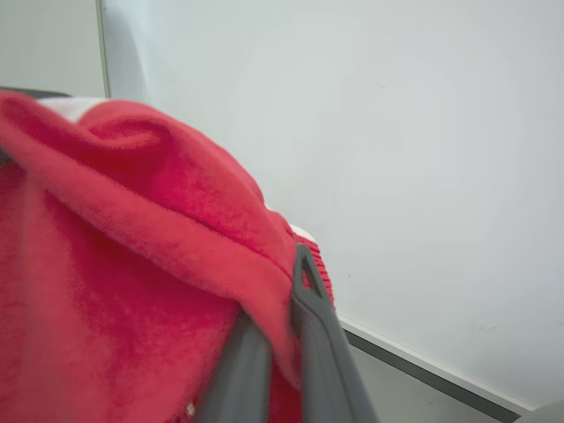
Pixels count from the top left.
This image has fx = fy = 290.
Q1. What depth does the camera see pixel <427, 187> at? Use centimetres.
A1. 53.1 centimetres.

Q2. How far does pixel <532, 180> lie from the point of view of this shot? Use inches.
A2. 17.2 inches.

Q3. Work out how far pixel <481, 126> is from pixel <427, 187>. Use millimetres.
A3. 128 millimetres.

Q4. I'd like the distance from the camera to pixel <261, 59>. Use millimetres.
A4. 656 millimetres.

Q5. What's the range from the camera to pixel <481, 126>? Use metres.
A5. 0.460 metres.

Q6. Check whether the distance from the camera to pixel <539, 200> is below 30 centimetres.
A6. No.

